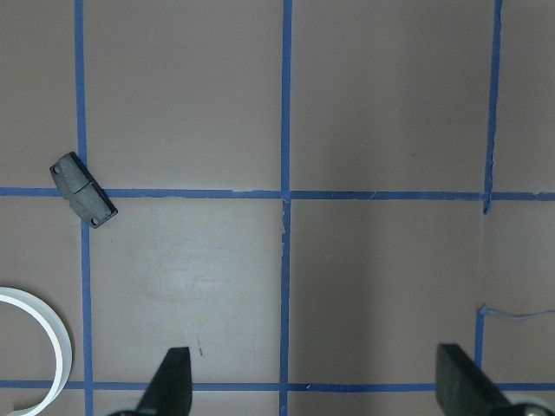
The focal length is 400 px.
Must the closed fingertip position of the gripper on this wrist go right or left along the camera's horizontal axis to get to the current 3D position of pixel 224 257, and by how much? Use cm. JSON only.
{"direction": "left", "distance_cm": 8.0}

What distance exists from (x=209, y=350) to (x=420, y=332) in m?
0.261

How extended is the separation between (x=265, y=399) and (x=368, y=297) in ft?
0.592

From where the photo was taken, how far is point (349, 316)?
0.494 meters

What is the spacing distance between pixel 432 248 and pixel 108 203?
1.281 ft

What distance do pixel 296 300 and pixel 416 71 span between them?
1.008 ft

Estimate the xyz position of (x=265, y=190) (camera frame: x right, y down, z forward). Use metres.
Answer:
(-0.017, -0.023, 0.480)

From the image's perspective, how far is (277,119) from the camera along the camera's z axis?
473mm

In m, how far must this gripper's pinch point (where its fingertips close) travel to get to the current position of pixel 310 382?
0.375

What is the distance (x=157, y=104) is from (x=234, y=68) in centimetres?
9.9

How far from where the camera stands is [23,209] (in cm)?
48.0

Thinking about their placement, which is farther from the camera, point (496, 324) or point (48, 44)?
point (496, 324)

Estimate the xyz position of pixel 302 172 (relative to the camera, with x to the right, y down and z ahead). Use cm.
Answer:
(2.7, -4.5, 47.9)

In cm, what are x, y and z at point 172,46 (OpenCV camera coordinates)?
(-12.5, -18.9, 46.5)

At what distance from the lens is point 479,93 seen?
47.3 centimetres

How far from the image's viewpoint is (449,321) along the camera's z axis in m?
0.495

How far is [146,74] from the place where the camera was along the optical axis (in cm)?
46.8

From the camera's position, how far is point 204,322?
493 millimetres

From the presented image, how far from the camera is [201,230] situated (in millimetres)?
484

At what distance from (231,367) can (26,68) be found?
1.414ft

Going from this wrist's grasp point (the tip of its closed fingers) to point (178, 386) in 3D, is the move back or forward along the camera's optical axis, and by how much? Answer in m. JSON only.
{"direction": "back", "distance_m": 0.032}

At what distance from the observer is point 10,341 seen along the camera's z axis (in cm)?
49.1

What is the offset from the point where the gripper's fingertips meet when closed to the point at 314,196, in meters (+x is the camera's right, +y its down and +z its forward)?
(0.029, -0.074, 0.321)
